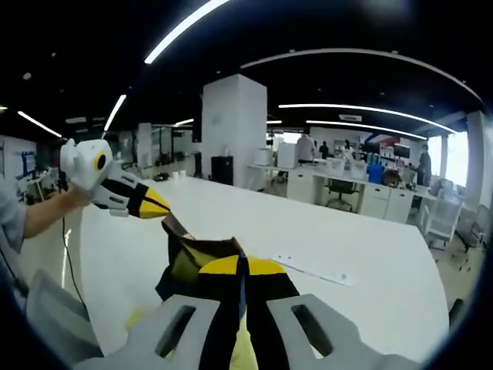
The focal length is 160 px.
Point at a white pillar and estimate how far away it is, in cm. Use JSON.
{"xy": [233, 100], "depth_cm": 278.3}
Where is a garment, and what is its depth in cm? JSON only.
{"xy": [305, 146], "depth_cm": 403.0}
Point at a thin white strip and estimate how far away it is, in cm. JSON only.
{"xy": [347, 123], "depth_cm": 524.7}
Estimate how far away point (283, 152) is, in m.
2.470
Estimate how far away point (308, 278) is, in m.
0.392
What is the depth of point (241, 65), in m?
2.553
